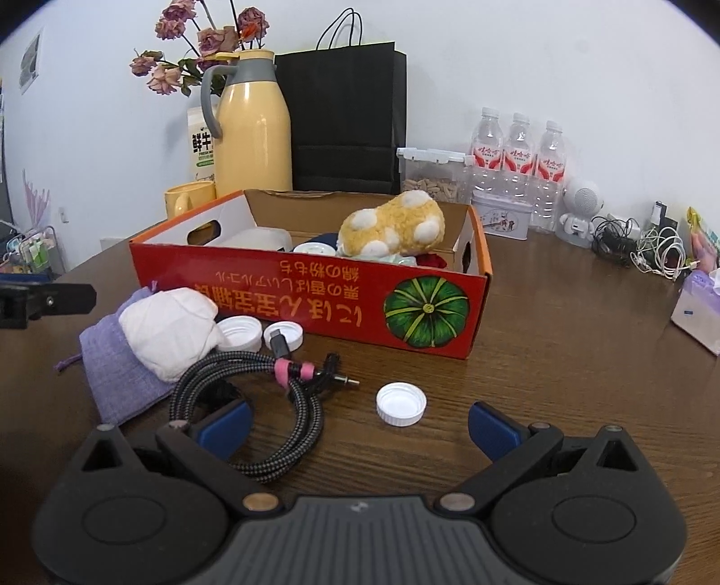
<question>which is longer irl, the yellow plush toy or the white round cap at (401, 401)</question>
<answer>the yellow plush toy</answer>
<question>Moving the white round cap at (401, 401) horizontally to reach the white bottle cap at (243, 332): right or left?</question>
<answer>left</answer>
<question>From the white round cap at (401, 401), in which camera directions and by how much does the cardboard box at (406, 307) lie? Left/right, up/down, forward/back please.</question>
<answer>0.7 centimetres to the right, 5.8 centimetres up, 3.2 centimetres forward</answer>
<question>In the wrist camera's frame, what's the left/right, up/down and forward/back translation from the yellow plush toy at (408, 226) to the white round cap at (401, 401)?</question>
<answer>1.8 centimetres to the left, 13.1 centimetres down, 8.3 centimetres back</answer>
